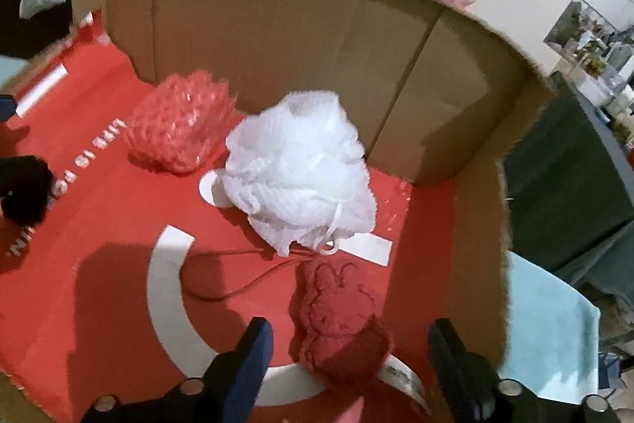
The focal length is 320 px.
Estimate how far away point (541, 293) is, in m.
0.246
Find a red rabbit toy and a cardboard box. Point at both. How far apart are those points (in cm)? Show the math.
Red rabbit toy: at (338, 321), depth: about 14.4 cm
Cardboard box: at (299, 8), depth: about 15.7 cm
Difference across the image: about 18.4 cm
Depth difference = 15.7 - 14.4 = 1.3 cm
Distance = sqrt(difference across the image^2 + depth difference^2) = sqrt(18.4^2 + 1.3^2) = 18.4 cm
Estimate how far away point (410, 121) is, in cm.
20.4
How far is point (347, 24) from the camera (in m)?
0.160
